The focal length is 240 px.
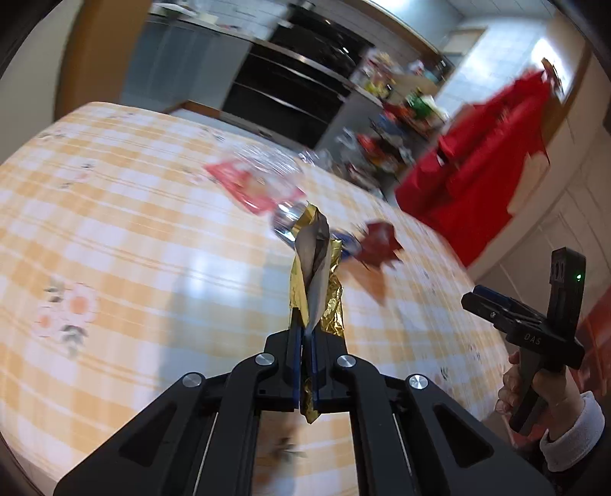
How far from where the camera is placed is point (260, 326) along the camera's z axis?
202 mm

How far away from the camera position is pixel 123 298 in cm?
14.7

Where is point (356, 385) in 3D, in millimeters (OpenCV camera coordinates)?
(16, 39, 61)

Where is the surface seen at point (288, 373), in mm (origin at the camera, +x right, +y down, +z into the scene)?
(-5, 40, 70)

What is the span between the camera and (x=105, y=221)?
17.5 cm

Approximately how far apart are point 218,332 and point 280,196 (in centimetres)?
24.4

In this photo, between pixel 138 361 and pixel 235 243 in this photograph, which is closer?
pixel 138 361

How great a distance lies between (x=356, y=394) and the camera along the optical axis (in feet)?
0.188

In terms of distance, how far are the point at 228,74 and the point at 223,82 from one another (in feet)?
0.273

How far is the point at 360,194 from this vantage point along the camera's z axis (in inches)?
22.07

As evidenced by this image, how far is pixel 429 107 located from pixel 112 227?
154.0 centimetres

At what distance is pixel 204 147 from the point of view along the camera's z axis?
0.353m

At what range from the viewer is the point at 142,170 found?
0.244 metres

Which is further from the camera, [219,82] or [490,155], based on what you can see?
[219,82]

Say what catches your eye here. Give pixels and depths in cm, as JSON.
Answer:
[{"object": "crumpled gold foil wrapper", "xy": [315, 267], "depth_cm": 11.2}]

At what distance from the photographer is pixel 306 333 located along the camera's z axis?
95 mm

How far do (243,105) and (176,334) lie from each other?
6.566ft

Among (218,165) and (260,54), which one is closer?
(218,165)
